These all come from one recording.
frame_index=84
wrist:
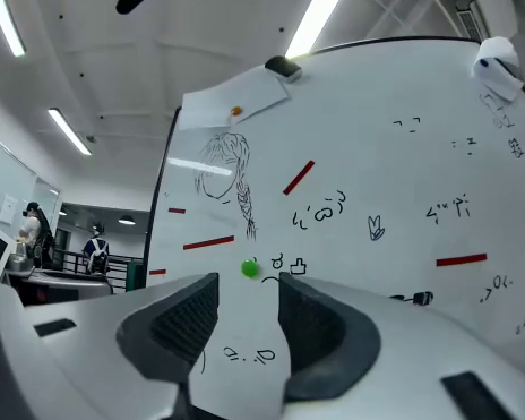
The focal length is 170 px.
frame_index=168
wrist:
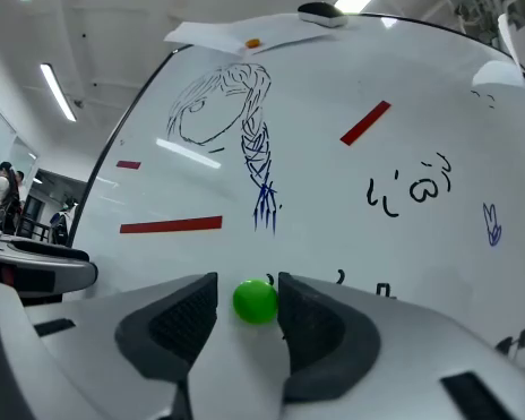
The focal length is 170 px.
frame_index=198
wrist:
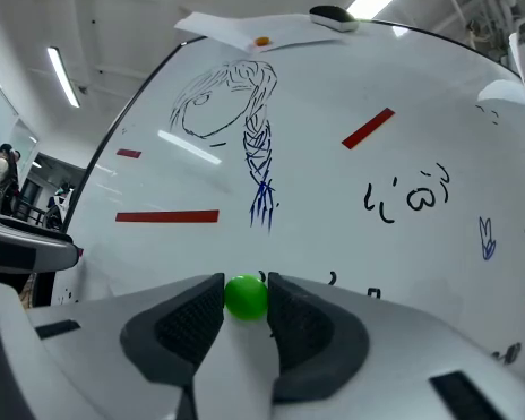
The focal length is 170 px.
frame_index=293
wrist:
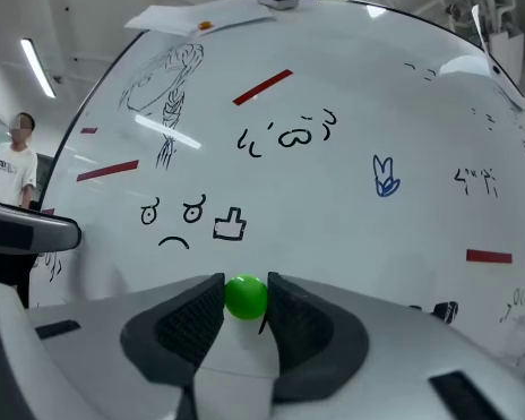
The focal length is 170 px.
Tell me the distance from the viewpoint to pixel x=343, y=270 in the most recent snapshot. around 4.4 inches
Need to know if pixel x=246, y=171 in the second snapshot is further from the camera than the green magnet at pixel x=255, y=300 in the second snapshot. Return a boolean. true
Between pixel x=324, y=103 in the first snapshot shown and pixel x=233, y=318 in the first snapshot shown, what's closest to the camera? pixel x=233, y=318 in the first snapshot shown
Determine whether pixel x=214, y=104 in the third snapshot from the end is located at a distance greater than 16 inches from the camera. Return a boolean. false
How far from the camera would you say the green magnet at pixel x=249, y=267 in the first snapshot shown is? around 11.3 inches
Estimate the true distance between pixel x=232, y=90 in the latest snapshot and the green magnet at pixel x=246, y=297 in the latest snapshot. around 7.9 inches
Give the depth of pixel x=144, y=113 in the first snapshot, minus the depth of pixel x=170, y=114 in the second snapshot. 89.9 inches
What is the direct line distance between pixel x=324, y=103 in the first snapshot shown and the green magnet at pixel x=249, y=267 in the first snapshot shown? around 14.6 inches
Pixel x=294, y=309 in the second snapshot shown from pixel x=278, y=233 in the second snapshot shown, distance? around 2.0 inches
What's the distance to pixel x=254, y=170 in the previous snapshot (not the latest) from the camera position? around 5.7 inches
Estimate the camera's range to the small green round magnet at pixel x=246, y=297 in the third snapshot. around 4.3 inches
